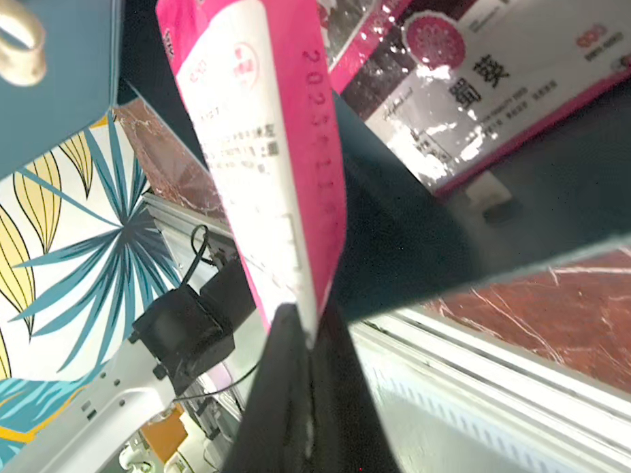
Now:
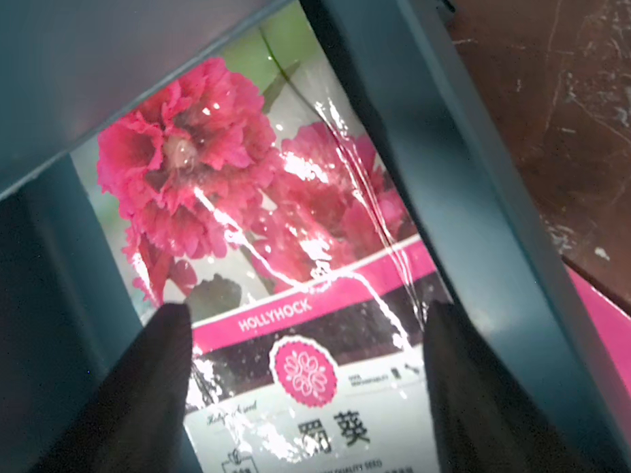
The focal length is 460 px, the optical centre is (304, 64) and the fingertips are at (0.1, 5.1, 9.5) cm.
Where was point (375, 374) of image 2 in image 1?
[488, 11]
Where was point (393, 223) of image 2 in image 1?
out of view
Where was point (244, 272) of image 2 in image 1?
out of view
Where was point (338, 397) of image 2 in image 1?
[468, 49]
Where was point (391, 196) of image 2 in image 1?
out of view
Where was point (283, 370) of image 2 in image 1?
[418, 50]
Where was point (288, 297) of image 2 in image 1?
out of view
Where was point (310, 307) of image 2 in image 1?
out of view
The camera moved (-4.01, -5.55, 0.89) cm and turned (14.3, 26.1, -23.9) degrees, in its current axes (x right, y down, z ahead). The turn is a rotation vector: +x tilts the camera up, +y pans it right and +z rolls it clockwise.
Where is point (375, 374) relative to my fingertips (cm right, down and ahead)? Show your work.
In image 1: (488, 11)
Lens distortion: small, but non-square pixels can throw off triangulation
Estimated depth ≈ 14.3 cm
Right of the camera ≈ 2.2 cm
Down from the camera ≈ 9.0 cm
From the fingertips = (right, down, depth) - fingertips = (2.2, 9.0, 14.3) - (0.1, 5.1, 9.5) = (2.1, 3.9, 4.8) cm
Between the fingers? no
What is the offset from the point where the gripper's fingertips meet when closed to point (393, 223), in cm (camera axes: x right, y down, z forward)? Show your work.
In image 1: out of view, so can't triangulate
Estimated depth ≈ 13.7 cm
Right of the camera ≈ 2.6 cm
Down from the camera ≈ 4.4 cm
From the fingertips = (right, down, depth) - fingertips = (2.6, 4.4, 13.7) - (0.1, 5.1, 9.5) = (2.5, -0.7, 4.2) cm
Between the fingers? no
